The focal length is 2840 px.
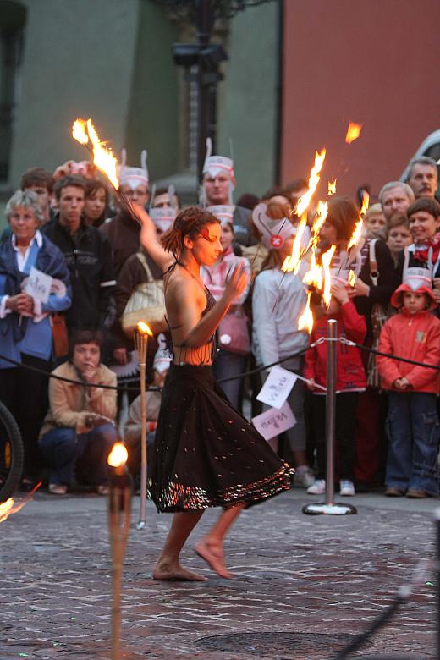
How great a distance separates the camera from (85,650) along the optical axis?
1097 cm

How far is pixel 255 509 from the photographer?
64.2 ft

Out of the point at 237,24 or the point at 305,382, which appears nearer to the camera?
the point at 305,382

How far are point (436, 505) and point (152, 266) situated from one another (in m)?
3.50

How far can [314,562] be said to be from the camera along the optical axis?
15111mm

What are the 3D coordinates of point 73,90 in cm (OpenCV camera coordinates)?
(-258, -421, 4990)

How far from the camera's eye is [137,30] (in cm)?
4901

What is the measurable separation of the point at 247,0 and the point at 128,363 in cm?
2605

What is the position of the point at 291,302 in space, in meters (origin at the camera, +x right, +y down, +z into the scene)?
(0.54, -0.21, 21.46)

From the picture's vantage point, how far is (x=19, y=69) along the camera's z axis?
52943 mm

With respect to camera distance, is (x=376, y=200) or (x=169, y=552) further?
(x=376, y=200)

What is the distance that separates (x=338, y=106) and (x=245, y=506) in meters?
24.3

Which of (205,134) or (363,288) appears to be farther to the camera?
(205,134)

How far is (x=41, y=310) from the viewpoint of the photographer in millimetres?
21029

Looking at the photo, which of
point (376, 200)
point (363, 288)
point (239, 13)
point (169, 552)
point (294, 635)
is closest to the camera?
point (294, 635)

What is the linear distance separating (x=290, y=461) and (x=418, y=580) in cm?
827

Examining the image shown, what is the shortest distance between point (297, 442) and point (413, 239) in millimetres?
1983

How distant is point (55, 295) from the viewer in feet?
70.0

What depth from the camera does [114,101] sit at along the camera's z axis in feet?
162

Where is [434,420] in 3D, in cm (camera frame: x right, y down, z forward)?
(154, 65, 2046)

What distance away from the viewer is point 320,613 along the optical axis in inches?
491

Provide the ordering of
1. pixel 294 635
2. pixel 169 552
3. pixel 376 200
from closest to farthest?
pixel 294 635 < pixel 169 552 < pixel 376 200

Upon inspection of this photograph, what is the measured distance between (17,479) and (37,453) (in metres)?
3.54
